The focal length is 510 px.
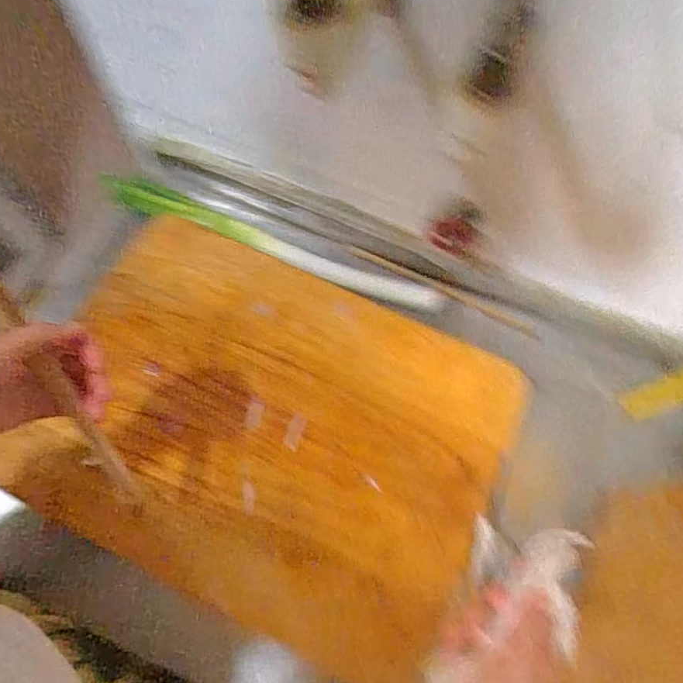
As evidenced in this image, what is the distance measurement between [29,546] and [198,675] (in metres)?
0.182

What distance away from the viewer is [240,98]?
1.644 feet

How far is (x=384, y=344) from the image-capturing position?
1.678ft

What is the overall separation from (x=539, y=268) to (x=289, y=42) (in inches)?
12.31

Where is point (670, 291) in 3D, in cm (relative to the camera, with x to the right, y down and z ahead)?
(31.8, -4.9, 47.5)

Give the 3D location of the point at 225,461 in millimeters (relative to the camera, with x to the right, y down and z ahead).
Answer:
(-104, 109, 471)

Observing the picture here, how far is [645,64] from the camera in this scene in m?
0.334

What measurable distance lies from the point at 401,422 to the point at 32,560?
0.339 meters

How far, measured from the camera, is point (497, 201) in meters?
0.466

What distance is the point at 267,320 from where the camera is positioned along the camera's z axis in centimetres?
53.2

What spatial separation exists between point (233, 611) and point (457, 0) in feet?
1.555

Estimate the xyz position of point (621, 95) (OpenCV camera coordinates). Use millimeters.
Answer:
(201, -176, 357)

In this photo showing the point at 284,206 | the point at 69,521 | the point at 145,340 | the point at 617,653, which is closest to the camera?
the point at 617,653

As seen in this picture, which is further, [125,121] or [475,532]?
[125,121]

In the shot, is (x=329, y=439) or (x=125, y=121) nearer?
(x=329, y=439)

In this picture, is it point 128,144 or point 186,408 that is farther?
point 128,144

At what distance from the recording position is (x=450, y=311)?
56.6cm

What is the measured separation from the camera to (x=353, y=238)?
0.595 m

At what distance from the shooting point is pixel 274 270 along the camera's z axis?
0.561 meters

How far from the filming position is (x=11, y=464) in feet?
1.568

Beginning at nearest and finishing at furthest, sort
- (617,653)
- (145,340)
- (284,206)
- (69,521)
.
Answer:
(617,653) → (69,521) → (145,340) → (284,206)

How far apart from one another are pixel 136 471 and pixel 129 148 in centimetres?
41.8
